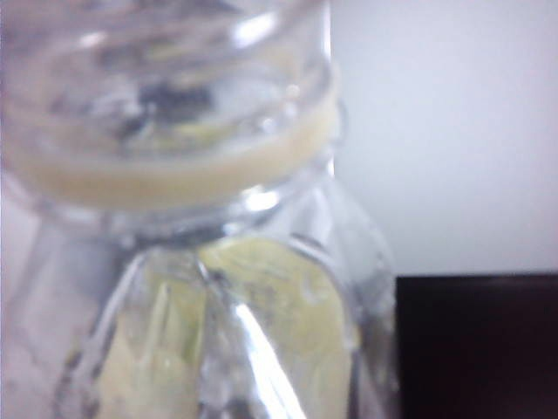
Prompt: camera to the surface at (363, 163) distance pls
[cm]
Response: 34.9 cm.

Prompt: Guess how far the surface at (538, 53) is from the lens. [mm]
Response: 325 mm.

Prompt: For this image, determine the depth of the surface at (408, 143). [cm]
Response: 34.2 cm.

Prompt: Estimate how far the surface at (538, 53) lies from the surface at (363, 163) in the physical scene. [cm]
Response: 16.6 cm.

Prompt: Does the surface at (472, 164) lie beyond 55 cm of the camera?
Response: No.

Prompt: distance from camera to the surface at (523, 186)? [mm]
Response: 308 mm.

